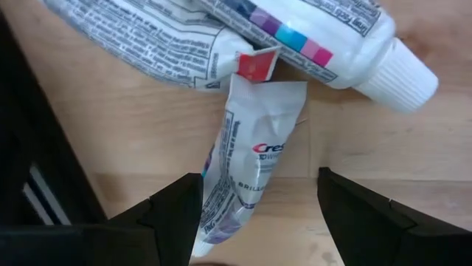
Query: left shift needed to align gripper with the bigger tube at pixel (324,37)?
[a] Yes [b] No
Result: [b] No
